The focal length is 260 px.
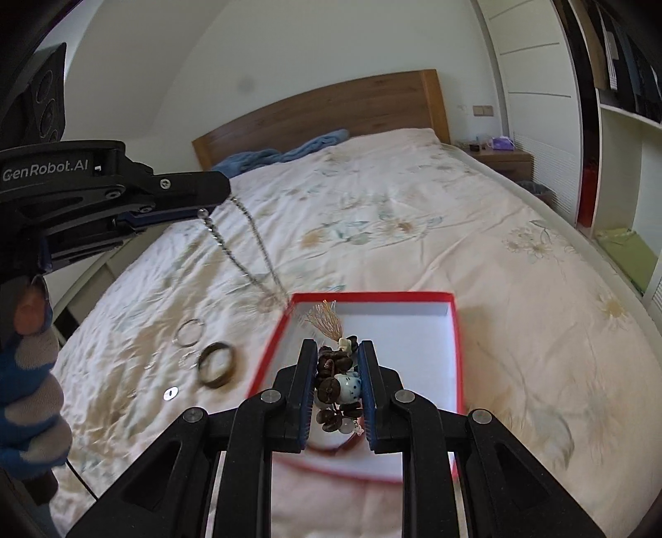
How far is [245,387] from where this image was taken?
29.2cm

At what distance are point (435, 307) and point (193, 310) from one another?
1.475 ft

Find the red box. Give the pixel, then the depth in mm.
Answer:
(455, 355), 230 mm

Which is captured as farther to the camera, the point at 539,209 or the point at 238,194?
the point at 238,194

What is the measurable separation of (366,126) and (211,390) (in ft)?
5.555

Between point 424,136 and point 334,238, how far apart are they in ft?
3.364

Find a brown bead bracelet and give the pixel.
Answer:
(335,380)

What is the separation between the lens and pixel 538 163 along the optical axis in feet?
3.588

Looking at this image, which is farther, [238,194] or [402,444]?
[238,194]

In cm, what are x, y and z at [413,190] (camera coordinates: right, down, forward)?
(21.2, -25.6, 66.1)

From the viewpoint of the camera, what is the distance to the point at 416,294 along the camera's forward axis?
0.289 m

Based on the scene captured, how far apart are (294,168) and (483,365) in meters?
1.232

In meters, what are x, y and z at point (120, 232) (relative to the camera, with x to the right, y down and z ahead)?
(-0.126, -0.029, 0.107)

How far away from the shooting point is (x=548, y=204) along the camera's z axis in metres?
1.055

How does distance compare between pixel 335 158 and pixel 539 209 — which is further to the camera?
pixel 335 158

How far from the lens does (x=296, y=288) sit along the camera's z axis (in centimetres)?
41.7

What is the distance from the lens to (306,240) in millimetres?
559

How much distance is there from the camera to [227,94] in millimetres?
1367

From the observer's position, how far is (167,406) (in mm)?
286
